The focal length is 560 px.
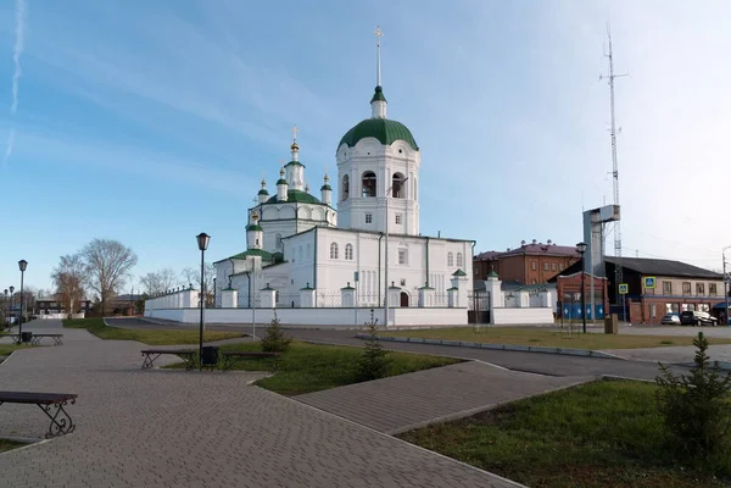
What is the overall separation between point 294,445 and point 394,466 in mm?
1661

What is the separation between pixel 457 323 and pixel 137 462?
111 feet

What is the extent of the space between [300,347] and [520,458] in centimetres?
1306

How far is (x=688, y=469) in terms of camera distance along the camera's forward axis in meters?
6.01

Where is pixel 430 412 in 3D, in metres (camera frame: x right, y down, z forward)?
(1.06, 2.76, 9.12)

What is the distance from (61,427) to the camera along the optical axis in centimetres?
852

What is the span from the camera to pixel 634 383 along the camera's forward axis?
961 centimetres

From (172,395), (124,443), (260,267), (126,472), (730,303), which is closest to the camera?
(126,472)

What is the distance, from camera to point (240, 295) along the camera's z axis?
5269cm

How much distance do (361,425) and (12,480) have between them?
4.65 meters

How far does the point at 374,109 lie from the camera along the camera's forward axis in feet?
168

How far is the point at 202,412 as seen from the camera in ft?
32.4

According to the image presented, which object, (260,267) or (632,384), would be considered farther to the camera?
(260,267)

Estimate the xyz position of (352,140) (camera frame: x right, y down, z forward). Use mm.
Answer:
(-1119, -9002, 48812)

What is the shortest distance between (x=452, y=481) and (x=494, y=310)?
36590 mm

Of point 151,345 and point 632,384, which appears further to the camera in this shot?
point 151,345

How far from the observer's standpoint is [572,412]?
820 cm

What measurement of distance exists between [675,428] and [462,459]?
243cm

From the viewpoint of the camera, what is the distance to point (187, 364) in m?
16.8

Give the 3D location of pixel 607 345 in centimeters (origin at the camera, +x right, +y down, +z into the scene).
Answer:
(769, 323, 1775)

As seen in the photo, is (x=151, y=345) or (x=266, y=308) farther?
(x=266, y=308)

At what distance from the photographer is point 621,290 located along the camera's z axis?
49406mm

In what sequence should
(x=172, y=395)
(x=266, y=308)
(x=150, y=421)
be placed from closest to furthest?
(x=150, y=421)
(x=172, y=395)
(x=266, y=308)
